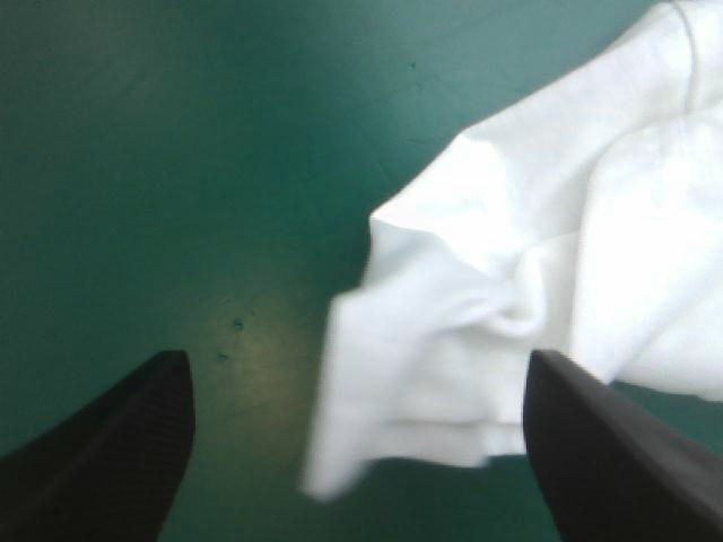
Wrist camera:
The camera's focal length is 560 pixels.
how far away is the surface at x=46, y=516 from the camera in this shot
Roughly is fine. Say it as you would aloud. seven centimetres
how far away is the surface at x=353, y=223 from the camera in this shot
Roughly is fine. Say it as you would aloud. nineteen centimetres
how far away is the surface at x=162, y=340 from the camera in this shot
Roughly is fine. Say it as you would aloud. twenty-one centimetres
